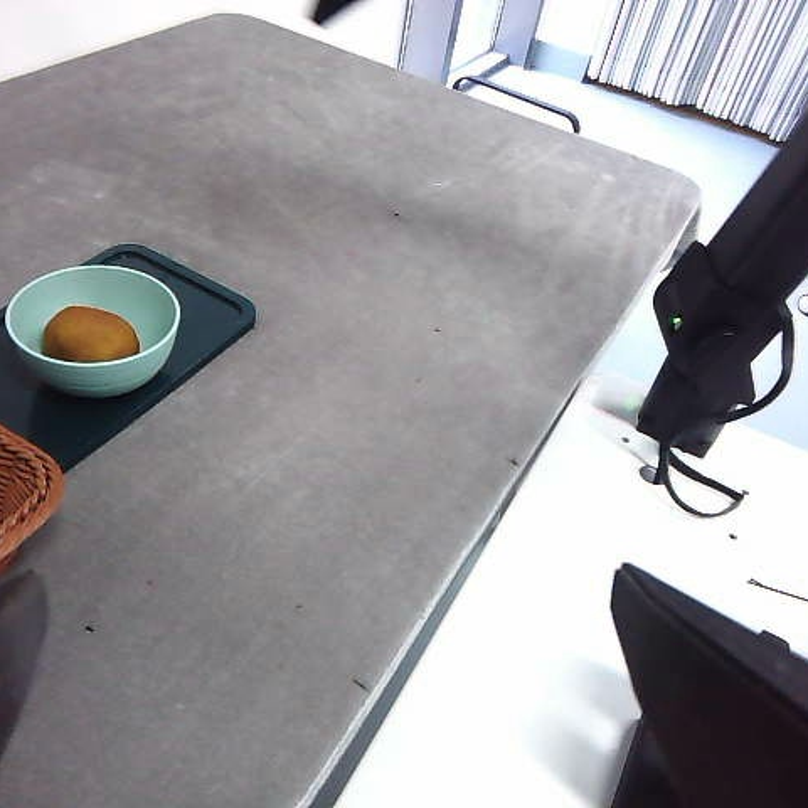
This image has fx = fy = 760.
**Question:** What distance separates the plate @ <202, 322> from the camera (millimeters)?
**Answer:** It's roughly 650 mm from the lens.

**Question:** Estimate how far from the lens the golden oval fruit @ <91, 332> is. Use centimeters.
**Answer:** 55.3 cm or so.

